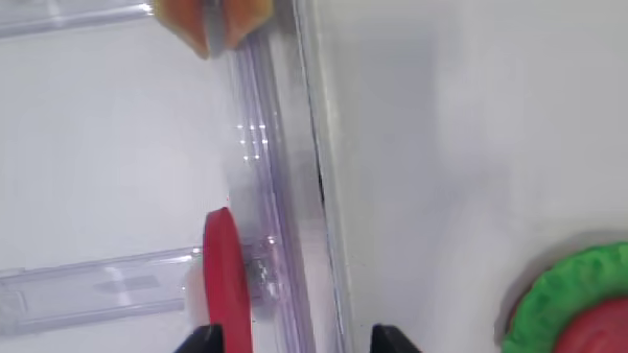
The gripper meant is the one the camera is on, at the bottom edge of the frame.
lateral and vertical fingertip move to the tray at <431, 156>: Right: 2.8 inches; up: 0.3 inches.
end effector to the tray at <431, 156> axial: 6.3 inches.
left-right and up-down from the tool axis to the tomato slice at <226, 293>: Left: 1.1 inches; down: 1.1 inches.
